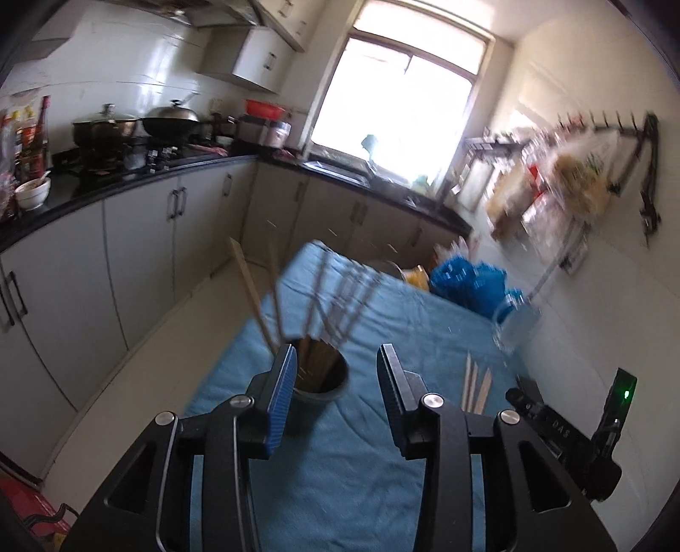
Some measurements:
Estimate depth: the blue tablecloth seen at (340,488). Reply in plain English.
Roughly 22.7 centimeters from the viewpoint.

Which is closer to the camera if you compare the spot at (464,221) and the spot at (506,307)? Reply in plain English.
The spot at (506,307), it seems.

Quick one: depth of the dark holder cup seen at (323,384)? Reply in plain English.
About 27.5 centimeters from the camera.

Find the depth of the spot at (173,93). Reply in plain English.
About 97.7 centimeters from the camera.

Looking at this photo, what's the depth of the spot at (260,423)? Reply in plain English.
Maybe 7.2 centimeters.

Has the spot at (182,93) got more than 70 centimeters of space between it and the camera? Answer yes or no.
yes

